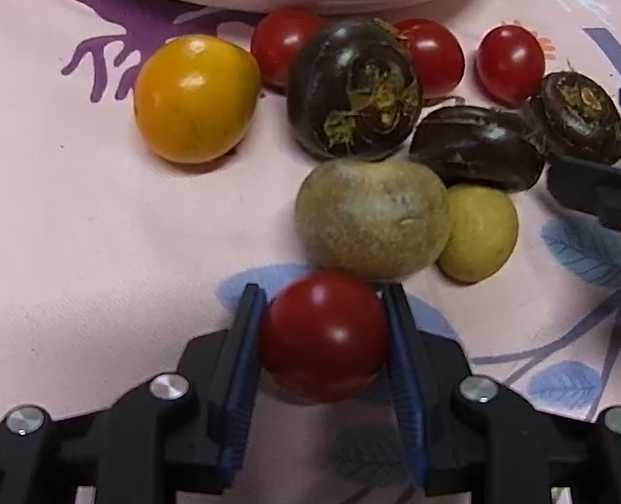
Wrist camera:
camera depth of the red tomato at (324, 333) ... 10 centimetres
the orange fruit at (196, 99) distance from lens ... 12 centimetres
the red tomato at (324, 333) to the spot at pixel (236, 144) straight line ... 7 centimetres
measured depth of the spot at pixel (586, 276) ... 15 centimetres
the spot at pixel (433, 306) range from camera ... 14 centimetres
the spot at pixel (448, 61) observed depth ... 16 centimetres
